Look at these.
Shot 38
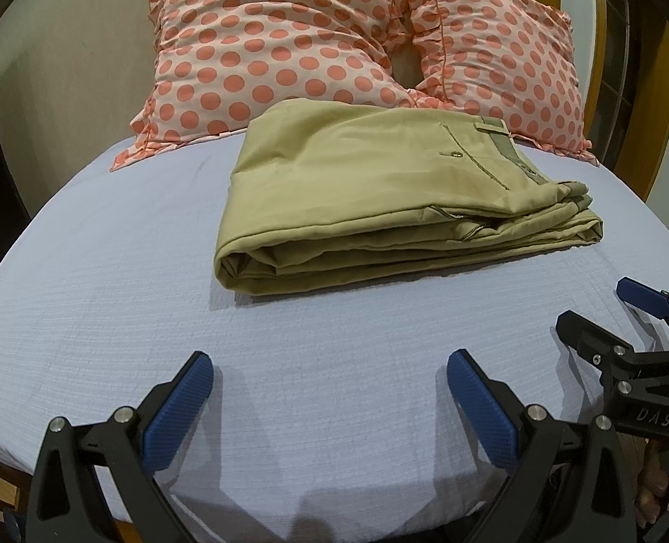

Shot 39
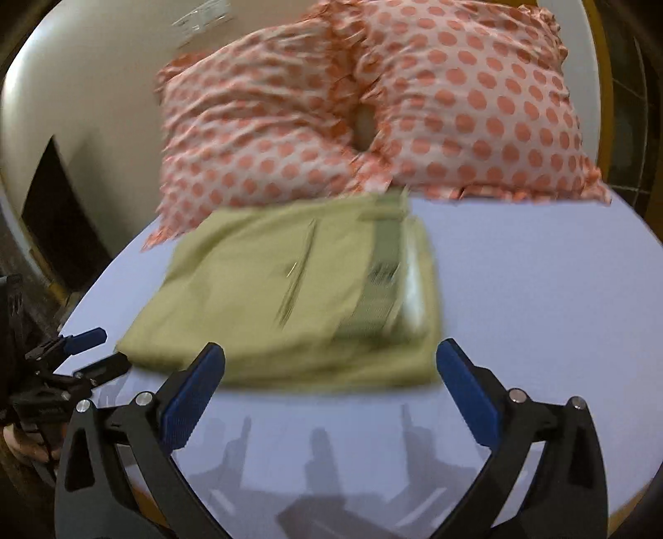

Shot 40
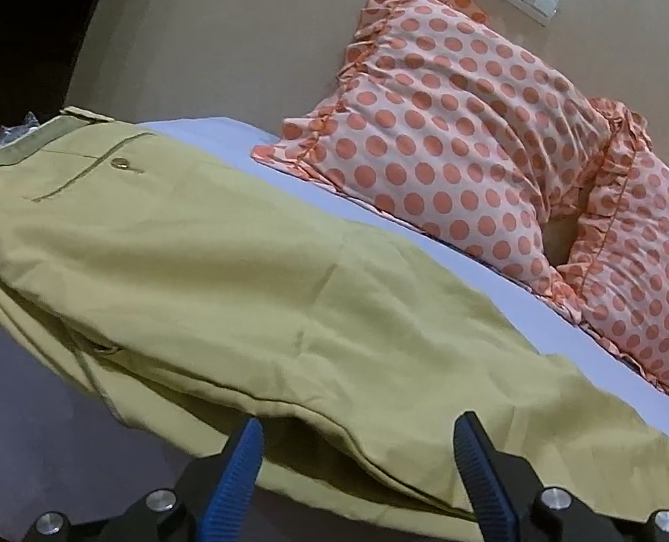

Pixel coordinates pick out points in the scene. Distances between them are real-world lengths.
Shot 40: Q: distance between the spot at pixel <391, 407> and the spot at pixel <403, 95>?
47.3 cm.
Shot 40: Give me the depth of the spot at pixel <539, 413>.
25.6 cm.
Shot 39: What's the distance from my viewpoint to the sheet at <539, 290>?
18.1 cm.
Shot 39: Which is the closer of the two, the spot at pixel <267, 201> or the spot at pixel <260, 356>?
The spot at pixel <260, 356>.
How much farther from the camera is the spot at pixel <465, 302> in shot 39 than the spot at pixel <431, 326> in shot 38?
7.0 cm.
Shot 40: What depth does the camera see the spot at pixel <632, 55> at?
55.1 cm.
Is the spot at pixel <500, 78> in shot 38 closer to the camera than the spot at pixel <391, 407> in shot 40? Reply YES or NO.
NO.
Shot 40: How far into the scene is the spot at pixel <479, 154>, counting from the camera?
53.7 cm.
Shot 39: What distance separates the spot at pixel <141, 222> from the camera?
76.0 cm.
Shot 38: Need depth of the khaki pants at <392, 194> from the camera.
13.7 cm.
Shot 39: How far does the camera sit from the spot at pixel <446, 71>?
24.6 cm.
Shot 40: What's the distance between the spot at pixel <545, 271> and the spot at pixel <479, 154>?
20.7 cm.
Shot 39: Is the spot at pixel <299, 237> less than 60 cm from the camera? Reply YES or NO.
YES.
